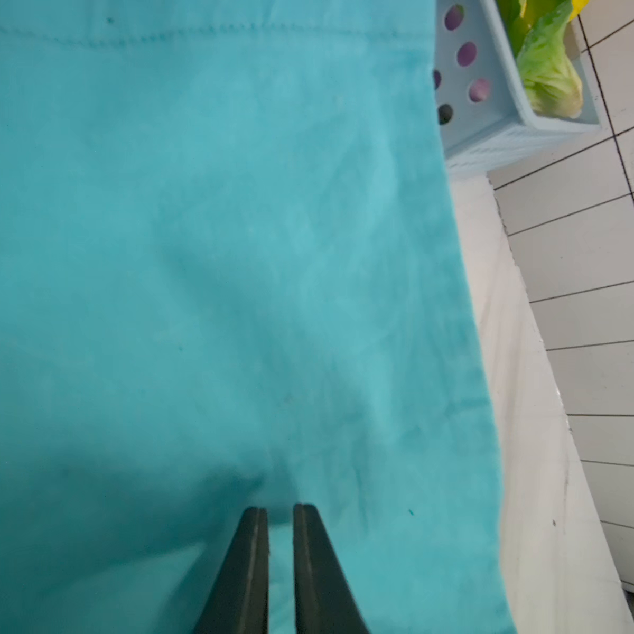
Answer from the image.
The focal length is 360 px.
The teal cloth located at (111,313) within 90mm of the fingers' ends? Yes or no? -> Yes
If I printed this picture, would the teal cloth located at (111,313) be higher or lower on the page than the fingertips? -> Higher
